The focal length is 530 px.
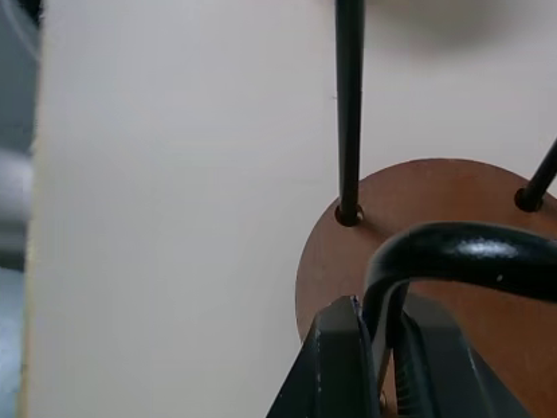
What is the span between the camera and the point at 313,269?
17.0 centimetres

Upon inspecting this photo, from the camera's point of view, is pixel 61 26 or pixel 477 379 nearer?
pixel 477 379

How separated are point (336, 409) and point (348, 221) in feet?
0.35

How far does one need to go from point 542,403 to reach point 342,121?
0.10 metres

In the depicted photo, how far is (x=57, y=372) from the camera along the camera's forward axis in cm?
18.5

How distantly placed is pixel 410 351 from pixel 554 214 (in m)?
0.10

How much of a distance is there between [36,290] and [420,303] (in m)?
0.16

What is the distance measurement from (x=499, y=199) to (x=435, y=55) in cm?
8.5

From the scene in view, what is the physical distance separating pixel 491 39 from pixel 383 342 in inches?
6.99

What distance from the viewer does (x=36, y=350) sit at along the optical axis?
189 mm

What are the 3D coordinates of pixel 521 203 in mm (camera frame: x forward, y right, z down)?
(154, 73, -2)

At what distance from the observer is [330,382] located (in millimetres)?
68

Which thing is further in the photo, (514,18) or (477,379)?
(514,18)

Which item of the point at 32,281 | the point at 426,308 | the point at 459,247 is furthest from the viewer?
the point at 32,281

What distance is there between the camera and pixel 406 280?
0.07 m

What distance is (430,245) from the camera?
0.198 feet

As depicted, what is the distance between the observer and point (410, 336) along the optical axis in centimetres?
7.5

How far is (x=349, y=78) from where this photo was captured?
0.11 meters

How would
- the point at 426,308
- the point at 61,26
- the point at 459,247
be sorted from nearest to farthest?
1. the point at 459,247
2. the point at 426,308
3. the point at 61,26

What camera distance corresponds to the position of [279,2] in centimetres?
24.1

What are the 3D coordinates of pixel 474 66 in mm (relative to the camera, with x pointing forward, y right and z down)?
(215, 80, -58)

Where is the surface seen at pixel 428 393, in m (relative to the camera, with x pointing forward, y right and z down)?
(0.065, 0.019, 0.023)
